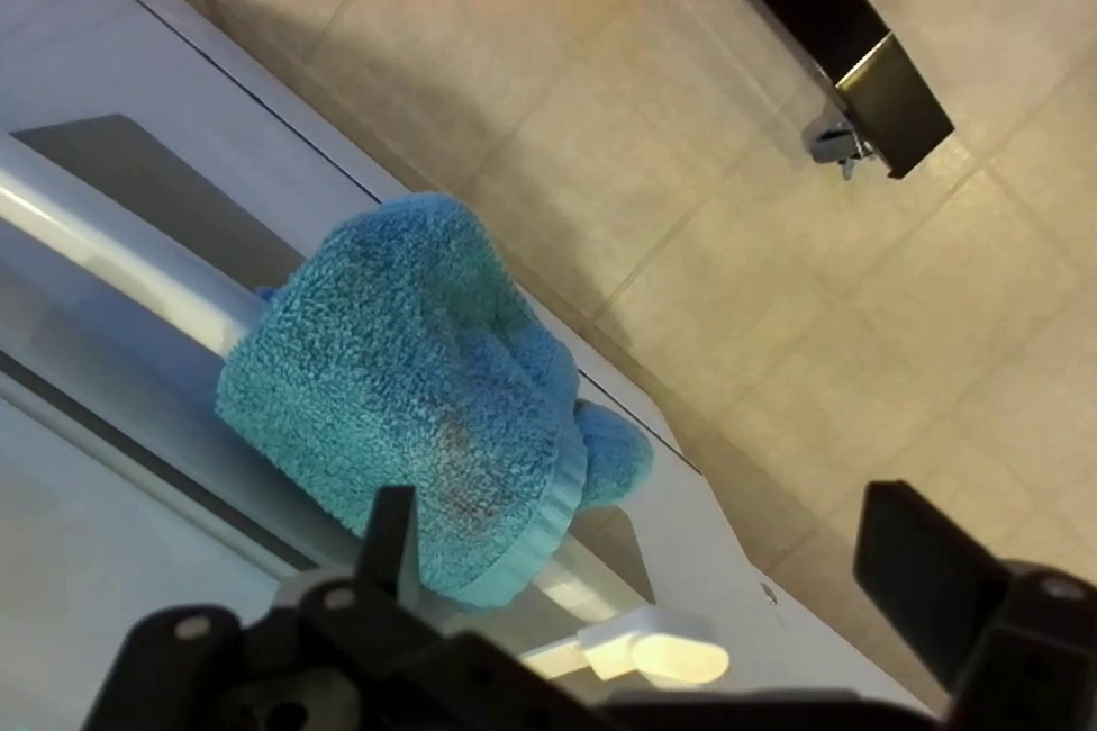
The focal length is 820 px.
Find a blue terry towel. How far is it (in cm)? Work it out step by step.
Position in the image: (414, 395)
Edge pixels: (302, 265), (557, 547)
Size in the image = √((557 − 302)² + (547 − 265)²) = 380 px
Actual size ≈ 11.7 cm
Distance = focal length × actual size ÷ size in the image = 820 × 11.7 ÷ 380 = 25.2 cm
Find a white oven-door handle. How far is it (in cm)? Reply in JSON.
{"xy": [44, 210], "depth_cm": 23.5}
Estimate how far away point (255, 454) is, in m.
0.294
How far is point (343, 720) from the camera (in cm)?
11.7
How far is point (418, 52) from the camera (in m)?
0.910
